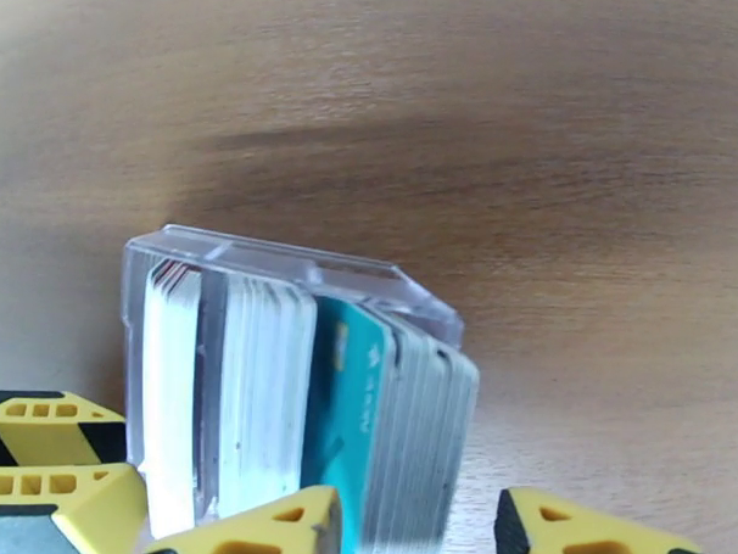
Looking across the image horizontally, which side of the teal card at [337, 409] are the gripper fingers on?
right
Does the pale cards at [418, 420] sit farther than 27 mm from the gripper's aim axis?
No.
